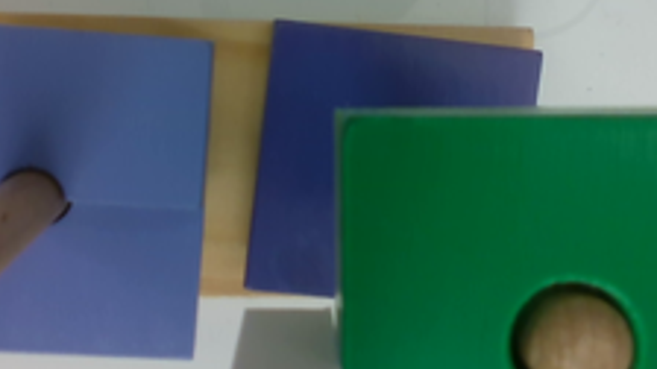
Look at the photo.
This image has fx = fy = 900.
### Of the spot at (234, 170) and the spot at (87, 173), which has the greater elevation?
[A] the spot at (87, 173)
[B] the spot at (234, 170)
[A]

